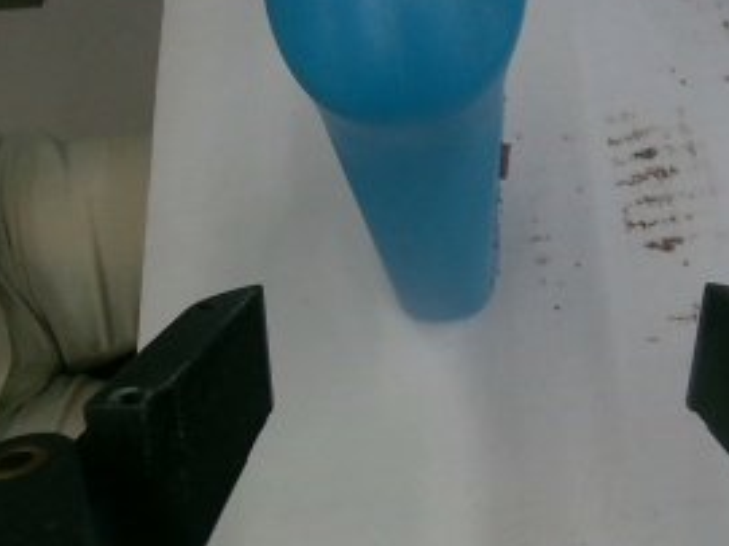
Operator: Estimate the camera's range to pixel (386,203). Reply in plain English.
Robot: The depth of pixel (386,203) is 14.7 centimeters.
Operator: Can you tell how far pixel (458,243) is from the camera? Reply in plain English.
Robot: The camera is separated from pixel (458,243) by 17.1 centimeters.
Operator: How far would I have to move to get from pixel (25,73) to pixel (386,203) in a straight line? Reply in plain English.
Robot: The estimated distance from pixel (386,203) to pixel (25,73) is 130.6 centimeters.
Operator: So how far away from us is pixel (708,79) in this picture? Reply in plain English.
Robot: The z-distance from the camera to pixel (708,79) is 26.9 centimeters.
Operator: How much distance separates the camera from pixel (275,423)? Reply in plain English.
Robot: Relative to the camera, pixel (275,423) sits at a depth of 25.2 centimeters.
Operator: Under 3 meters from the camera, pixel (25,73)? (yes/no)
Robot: yes
